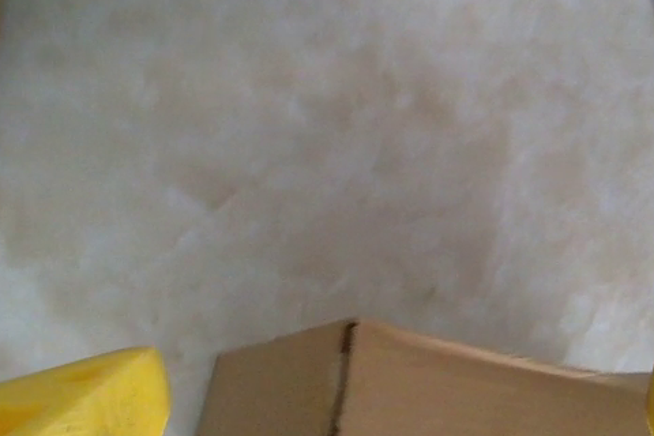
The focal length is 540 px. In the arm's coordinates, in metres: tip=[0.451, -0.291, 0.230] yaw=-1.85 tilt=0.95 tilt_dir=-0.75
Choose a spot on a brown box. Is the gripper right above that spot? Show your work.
Brown box: at (363, 413)
Going straight down, the gripper lands at: (177, 377)
Offset right in the image: about 0.020 m
Offset up in the image: about -0.009 m
Image right, in the arm's axes = (cos(yaw), sin(yaw)) = (cos(-1.85), sin(-1.85)) = (-0.276, -0.961)
Image up, in the arm's axes = (-sin(yaw), cos(yaw)) = (0.961, -0.276)
Move = offset right * image right + offset up * image up = 0.020 * (-0.276, -0.961) + (-0.009) * (0.961, -0.276) = (-0.014, -0.017) m
Goal = tip + move = (0.451, -0.291) + (-0.014, -0.017) = (0.437, -0.308) m
Distance to move = sqrt((-0.014)^2 + (-0.017)^2) = 0.022 m
Lined up (within 0.02 m)? 0.022 >= 0.02, so no
